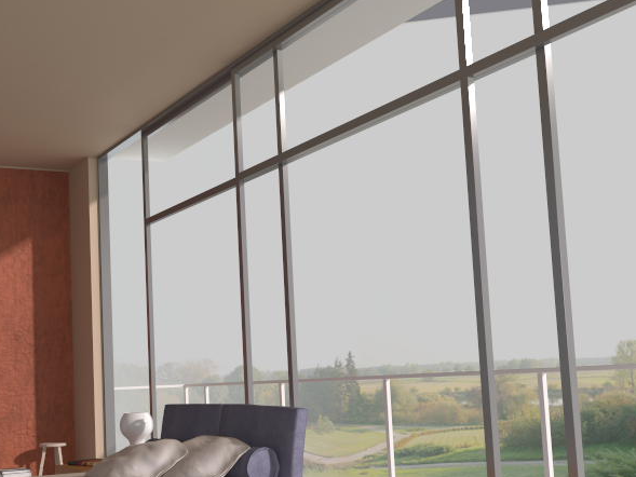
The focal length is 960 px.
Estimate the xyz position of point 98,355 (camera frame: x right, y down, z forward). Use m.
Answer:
(-1.93, 1.03, 8.28)

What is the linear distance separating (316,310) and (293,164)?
13.0 ft

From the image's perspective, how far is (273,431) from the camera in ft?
15.8

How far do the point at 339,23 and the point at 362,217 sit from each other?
19601 millimetres

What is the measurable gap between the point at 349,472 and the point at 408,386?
2.66 meters

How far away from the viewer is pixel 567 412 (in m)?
3.81

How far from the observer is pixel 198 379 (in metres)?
25.3

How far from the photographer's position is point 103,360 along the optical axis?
8.28 metres

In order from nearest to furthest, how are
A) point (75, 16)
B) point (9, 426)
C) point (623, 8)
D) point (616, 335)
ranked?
point (623, 8), point (75, 16), point (9, 426), point (616, 335)

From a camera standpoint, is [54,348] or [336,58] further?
[54,348]

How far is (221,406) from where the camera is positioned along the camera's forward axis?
212 inches

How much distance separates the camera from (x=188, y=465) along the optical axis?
4.72m

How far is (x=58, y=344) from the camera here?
868 cm

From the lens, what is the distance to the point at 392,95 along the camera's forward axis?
1010 inches

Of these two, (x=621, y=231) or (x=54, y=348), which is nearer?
(x=54, y=348)

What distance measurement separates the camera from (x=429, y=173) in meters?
25.2

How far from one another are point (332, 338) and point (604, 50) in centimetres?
1000

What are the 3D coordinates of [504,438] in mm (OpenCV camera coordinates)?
(4623, 4984, 24058)

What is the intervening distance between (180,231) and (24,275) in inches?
683

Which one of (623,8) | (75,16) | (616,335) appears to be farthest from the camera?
(616,335)

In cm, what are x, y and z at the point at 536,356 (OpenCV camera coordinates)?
(540, 295, 2423)

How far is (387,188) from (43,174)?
1705cm

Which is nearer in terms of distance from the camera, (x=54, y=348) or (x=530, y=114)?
(x=54, y=348)
